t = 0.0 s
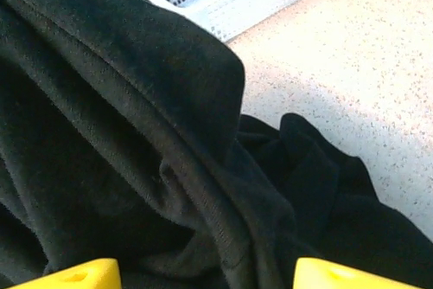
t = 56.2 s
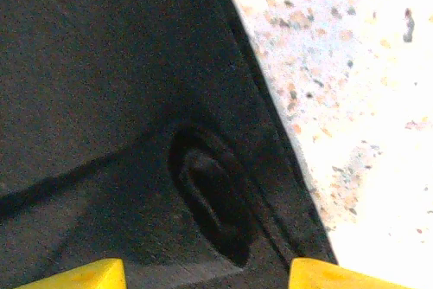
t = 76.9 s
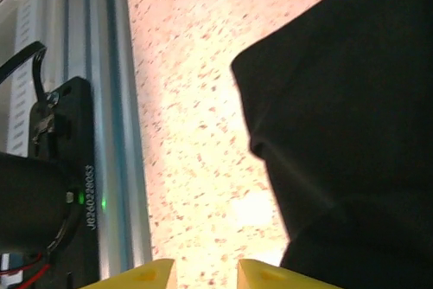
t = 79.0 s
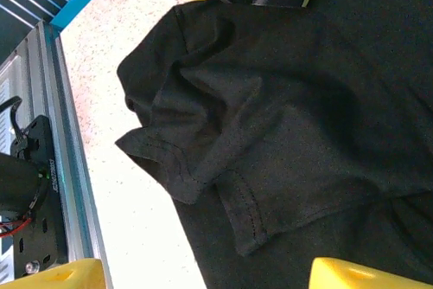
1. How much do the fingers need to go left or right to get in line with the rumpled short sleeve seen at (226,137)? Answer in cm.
right 1.4
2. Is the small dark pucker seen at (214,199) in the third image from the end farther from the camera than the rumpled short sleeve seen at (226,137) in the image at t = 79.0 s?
Nope
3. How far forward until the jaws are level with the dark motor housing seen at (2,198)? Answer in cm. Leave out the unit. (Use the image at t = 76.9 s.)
8.4
